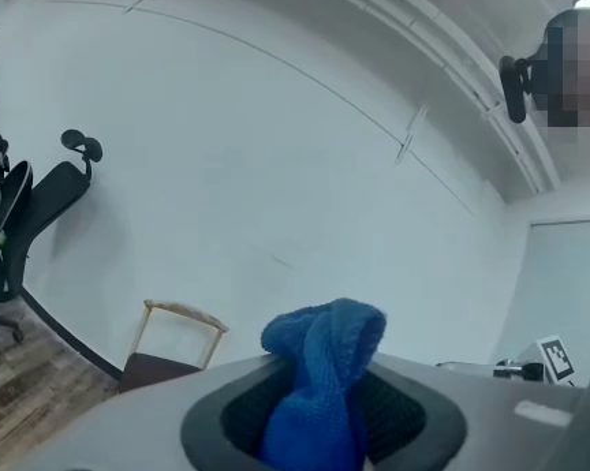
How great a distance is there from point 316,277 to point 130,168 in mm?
1193

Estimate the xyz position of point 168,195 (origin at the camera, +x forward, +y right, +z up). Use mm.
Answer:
(995, -658, 213)

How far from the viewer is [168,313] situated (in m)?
0.939

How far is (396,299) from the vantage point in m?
1.182

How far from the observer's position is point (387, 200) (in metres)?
1.234

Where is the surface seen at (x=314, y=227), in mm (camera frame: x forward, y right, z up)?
(1127, 108, 46)

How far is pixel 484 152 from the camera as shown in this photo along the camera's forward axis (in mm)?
1493

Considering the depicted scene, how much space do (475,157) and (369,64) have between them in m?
1.271

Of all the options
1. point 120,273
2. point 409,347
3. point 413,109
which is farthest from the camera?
point 413,109

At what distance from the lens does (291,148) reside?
1.142 meters

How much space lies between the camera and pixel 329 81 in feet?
4.041

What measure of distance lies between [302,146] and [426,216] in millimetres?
965

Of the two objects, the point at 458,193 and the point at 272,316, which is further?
the point at 458,193

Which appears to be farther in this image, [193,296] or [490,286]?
[490,286]

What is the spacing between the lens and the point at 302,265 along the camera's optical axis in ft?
3.593

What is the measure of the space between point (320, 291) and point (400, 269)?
0.558m

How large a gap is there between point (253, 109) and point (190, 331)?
127.1cm

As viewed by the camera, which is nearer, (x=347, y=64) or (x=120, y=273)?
(x=120, y=273)

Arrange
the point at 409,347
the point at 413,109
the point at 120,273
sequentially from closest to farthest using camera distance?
the point at 120,273 < the point at 409,347 < the point at 413,109

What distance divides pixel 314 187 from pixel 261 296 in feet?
2.180

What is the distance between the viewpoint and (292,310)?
41.72 inches

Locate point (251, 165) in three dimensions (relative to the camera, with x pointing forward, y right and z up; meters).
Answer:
(1.091, -0.234, 0.378)

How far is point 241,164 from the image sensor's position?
1.080m
